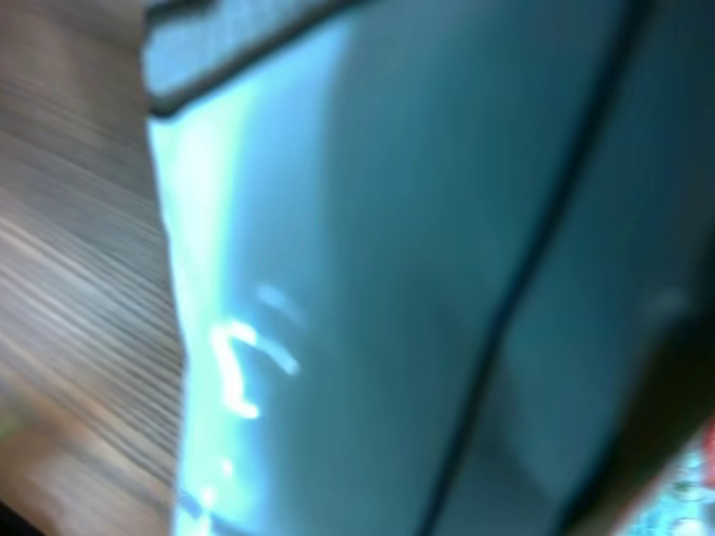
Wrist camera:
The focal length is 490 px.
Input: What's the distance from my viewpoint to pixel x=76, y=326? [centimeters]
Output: ~27.7 cm
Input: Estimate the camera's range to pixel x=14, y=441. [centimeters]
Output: ~31.9 cm
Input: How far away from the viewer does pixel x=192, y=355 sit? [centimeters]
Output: ~25.2 cm
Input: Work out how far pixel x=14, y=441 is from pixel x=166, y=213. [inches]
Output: ~8.7 in
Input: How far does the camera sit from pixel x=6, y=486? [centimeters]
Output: ~33.3 cm
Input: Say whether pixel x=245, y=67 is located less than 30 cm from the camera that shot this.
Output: yes
